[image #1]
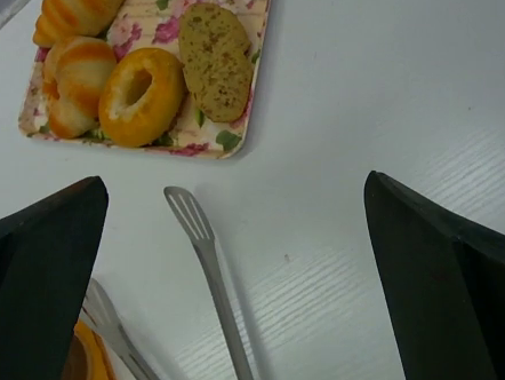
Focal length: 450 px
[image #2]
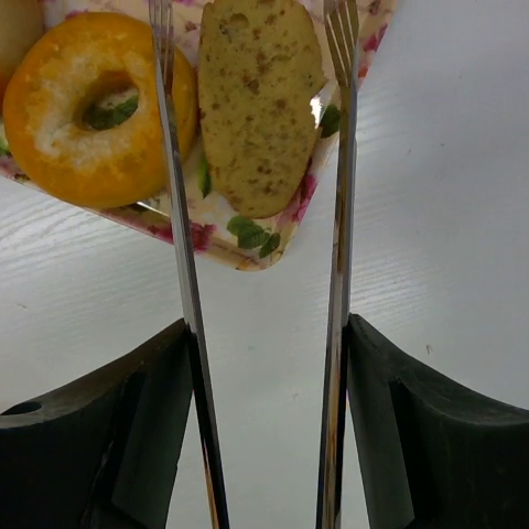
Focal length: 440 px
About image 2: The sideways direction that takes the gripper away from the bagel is right.
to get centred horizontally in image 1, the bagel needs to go right.
